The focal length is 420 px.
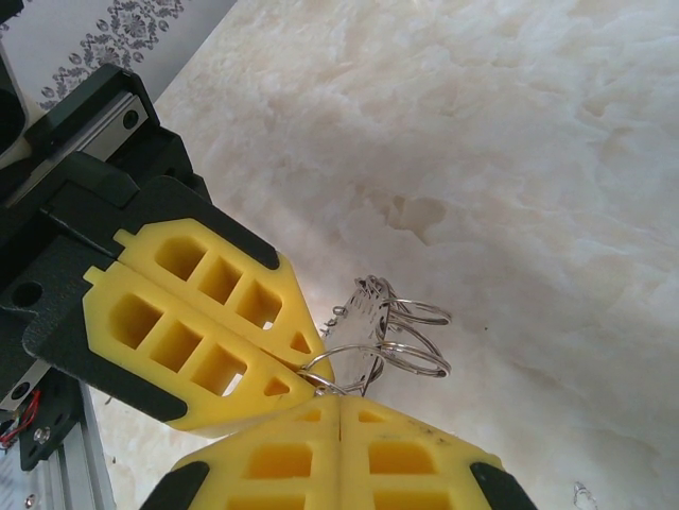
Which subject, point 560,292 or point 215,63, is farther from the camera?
point 215,63

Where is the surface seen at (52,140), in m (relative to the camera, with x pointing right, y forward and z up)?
(-0.078, 0.112, 0.032)

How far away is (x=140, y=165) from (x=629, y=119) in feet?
0.737

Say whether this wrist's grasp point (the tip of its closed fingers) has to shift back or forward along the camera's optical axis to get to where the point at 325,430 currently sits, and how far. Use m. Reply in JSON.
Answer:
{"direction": "back", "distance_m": 0.020}

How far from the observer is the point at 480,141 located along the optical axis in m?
0.251

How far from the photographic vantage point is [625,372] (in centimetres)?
16.2

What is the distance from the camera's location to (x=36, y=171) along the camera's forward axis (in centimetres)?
11.0

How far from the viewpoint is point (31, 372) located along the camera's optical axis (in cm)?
12.4

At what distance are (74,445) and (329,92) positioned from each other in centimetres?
36.5

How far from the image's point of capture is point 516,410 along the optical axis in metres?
0.177

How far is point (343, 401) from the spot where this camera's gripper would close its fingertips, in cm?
0.9

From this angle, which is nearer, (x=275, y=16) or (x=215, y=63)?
(x=275, y=16)

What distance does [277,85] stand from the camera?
423mm

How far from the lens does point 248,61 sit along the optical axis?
1.599ft

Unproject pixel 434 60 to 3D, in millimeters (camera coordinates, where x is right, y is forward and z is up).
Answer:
(70, 307, 147)

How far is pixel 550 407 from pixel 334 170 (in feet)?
0.695

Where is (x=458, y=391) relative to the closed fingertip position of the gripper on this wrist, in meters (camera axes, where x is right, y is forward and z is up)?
(0.055, 0.100, -0.026)

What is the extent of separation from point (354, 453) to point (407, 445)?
1.0 cm

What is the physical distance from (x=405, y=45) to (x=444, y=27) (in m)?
0.032

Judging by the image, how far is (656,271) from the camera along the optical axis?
0.171m

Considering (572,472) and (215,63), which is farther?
(215,63)

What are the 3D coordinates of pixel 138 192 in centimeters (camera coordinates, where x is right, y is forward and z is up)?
(-5.1, 10.5, 1.7)

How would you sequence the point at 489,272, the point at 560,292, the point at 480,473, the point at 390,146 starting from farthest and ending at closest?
the point at 390,146 → the point at 489,272 → the point at 560,292 → the point at 480,473

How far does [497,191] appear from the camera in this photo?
0.229 meters

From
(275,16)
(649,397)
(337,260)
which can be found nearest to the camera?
(649,397)

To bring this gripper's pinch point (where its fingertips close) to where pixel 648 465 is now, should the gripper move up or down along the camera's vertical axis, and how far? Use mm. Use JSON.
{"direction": "down", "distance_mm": 38}

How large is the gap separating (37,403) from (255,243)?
39.8 cm
